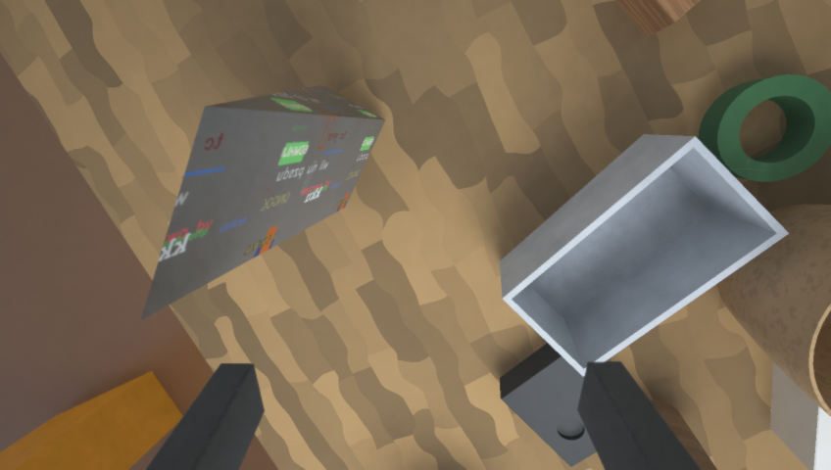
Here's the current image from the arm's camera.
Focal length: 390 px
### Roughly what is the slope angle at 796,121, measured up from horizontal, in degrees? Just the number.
90

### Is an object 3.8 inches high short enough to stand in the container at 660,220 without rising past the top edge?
No

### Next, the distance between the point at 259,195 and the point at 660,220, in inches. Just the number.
8.5

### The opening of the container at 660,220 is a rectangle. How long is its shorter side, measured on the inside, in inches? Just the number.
2.1

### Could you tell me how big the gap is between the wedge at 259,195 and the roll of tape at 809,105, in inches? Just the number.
7.0

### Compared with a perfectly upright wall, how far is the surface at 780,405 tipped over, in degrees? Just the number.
0

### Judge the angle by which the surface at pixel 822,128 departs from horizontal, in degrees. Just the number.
0

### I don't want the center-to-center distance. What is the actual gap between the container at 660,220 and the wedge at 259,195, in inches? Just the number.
4.2

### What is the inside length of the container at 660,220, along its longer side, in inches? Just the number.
4.1

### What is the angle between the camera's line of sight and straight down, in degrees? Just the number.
18

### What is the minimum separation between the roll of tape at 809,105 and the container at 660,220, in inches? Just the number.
0.5

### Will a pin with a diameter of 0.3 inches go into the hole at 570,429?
Yes

